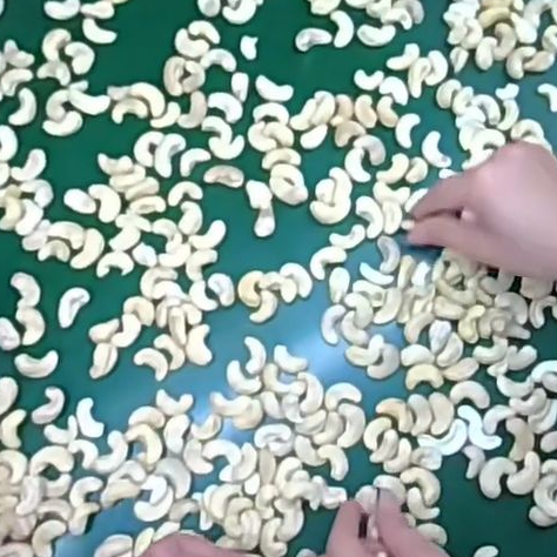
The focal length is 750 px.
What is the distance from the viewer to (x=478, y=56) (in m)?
0.498

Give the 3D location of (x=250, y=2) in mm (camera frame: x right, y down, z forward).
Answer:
(-18, -190, 526)

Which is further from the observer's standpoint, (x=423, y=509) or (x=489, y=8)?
(x=489, y=8)

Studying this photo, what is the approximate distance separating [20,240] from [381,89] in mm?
255

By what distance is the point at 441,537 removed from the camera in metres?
0.441

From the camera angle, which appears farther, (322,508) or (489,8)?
(489,8)

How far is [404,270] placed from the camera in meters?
0.473

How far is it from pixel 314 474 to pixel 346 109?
237 millimetres

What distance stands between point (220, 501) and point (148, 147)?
0.762 ft

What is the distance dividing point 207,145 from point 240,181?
0.034 meters

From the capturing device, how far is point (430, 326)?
466 millimetres

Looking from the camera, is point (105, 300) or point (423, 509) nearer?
point (423, 509)

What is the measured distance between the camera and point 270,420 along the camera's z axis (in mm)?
466

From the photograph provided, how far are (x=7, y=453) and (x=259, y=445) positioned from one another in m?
0.151

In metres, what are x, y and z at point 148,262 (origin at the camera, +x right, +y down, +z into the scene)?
(-0.081, -0.010, 0.494)

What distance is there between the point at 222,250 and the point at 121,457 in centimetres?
14.1

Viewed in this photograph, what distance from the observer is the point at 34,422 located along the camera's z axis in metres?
0.480

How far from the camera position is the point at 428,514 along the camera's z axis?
1.466ft

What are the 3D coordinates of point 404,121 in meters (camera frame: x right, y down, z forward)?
(0.085, -0.105, 0.494)

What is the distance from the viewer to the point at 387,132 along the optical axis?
1.631 ft

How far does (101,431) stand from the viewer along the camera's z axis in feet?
1.571
